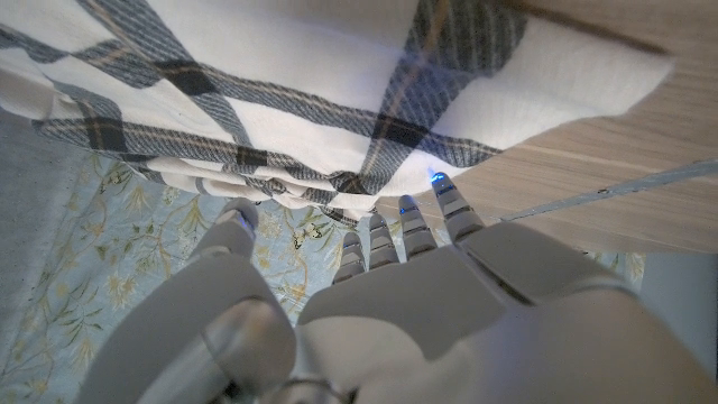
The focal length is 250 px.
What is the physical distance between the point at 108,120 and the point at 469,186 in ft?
1.39

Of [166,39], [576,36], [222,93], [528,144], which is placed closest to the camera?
[576,36]

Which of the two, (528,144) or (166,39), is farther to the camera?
(528,144)

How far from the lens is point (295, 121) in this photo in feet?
0.72

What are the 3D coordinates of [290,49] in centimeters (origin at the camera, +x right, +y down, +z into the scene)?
(-3.5, -8.1, 13.9)

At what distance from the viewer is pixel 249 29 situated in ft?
0.43

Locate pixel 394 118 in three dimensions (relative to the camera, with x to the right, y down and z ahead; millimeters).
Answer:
(29, -58, 176)

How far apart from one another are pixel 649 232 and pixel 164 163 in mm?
637

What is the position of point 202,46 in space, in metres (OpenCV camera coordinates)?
(-0.093, -0.091, 0.153)

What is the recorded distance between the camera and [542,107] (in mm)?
130

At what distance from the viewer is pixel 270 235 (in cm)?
72.7

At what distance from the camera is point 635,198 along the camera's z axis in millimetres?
217

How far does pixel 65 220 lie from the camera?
81.2cm

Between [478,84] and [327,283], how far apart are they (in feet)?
2.05

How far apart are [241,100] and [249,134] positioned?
0.06m

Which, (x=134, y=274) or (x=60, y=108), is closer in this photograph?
(x=60, y=108)

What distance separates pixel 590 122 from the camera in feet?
0.46

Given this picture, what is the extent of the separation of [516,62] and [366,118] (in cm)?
9.9

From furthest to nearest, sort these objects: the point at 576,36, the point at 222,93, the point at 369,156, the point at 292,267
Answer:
the point at 292,267, the point at 369,156, the point at 222,93, the point at 576,36

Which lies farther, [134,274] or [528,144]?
[134,274]

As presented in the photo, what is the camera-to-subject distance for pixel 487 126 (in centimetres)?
15.9

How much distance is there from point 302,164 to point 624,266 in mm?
765

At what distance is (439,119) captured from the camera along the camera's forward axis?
0.16m
